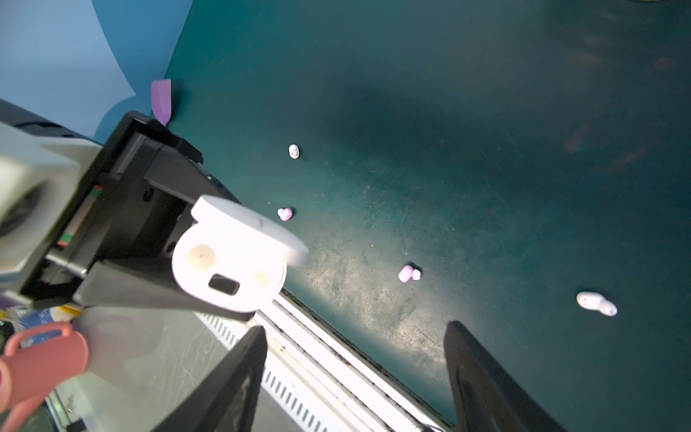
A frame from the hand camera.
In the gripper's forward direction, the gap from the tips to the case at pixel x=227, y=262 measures 3.4 centimetres.
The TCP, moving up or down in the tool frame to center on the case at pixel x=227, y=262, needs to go 0.5 centimetres up.
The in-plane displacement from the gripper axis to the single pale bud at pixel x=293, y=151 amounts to 8.4 centimetres left and 3.0 centimetres down.
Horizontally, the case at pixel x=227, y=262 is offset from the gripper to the left.
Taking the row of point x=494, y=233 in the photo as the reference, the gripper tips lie below it.
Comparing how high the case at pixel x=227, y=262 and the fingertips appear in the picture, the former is higher.
